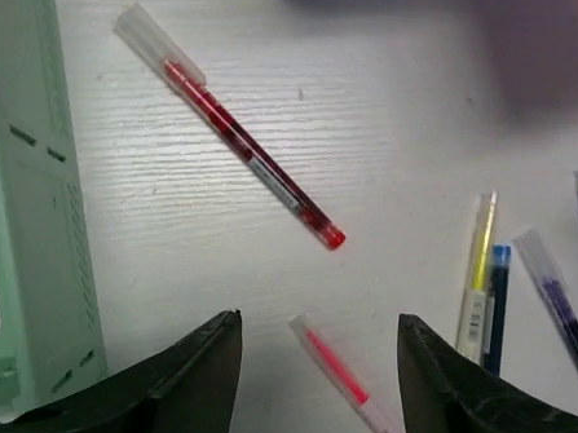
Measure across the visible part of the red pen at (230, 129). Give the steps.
True size ≈ 14.2 cm
Endpoints: (122, 14), (340, 245)
Apparent size = sqrt((340 - 122)^2 + (245 - 14)^2) = 318 px
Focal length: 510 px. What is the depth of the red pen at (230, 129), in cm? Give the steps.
Depth = focal length * true size / apparent size = 510 * 14.2 / 318 = 22.8 cm
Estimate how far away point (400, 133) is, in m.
0.26
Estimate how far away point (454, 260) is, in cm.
26.8
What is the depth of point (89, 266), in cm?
22.3
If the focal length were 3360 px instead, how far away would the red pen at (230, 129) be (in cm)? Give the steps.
Depth = focal length * true size / apparent size = 3360 * 14.2 / 318 = 150.0 cm
